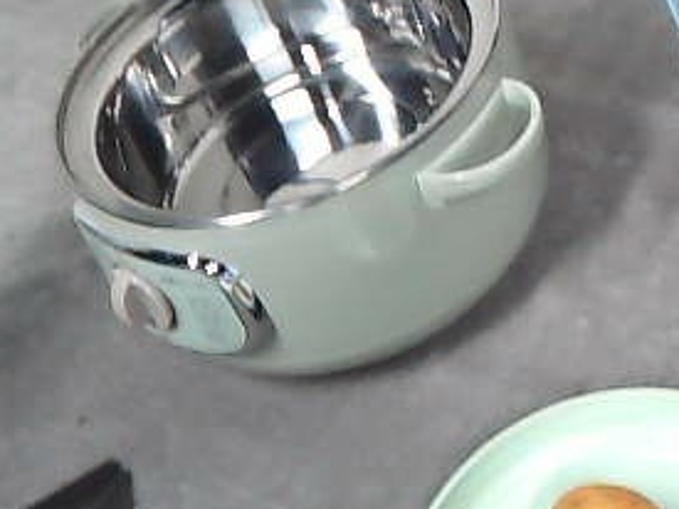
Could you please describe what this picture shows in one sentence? A pale green pot with a shiny metal interior sits on a grey surface, with part of a light green round object with an orange-brown centre at the lower right and a dark object at the lower left.
Tell me how far into the scene the point located at (299, 129) sits, measured from the camera. Report lengths in cm. Round it. 67cm
Looking at this photo, what's the depth of pixel (675, 332)? Report lengths in cm. Round it. 55cm
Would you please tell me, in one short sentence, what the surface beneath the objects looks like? It is grey with a slightly mottled look.
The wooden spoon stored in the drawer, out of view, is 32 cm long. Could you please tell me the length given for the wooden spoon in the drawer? 32 cm
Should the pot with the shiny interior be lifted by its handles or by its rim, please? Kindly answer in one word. Handles
